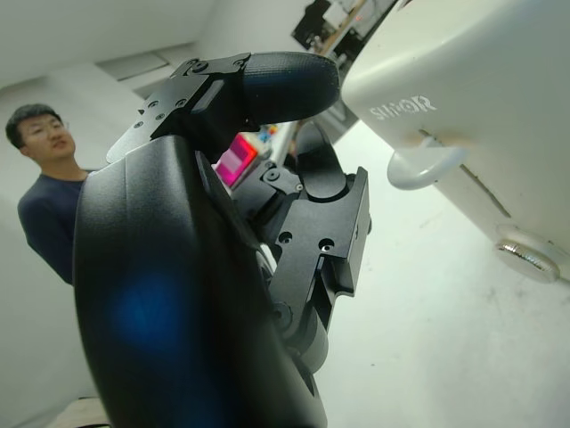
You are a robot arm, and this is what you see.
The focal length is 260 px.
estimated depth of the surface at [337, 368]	26 cm
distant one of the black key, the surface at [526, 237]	Can't see any black key
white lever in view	True
